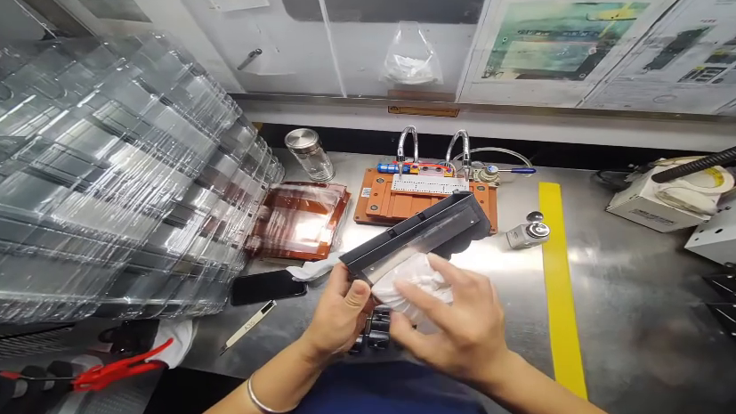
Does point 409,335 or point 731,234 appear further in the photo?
point 731,234

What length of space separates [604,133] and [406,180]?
1.560ft

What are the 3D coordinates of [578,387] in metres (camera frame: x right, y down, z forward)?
(0.381, 0.430, 0.508)

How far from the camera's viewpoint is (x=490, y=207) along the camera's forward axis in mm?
615

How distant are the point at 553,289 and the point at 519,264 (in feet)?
0.289

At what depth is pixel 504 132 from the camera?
2.077ft

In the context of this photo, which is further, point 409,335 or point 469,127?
point 469,127

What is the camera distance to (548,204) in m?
0.683

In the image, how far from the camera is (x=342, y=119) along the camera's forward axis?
2.215 ft

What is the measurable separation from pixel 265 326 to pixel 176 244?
1.033ft

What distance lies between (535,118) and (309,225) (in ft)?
1.965

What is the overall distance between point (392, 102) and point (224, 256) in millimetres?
543

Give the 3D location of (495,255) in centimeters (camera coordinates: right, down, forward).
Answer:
(30.7, 15.3, 66.7)

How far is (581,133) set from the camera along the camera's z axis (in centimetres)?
62.5

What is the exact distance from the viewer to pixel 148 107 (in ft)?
1.236

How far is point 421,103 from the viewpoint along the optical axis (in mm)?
554

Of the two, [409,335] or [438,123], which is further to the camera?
[438,123]

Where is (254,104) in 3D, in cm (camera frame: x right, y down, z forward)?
(-26.3, -31.7, 65.0)

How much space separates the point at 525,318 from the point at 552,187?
413 millimetres

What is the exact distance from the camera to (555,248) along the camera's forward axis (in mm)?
625

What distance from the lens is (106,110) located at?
0.334 m
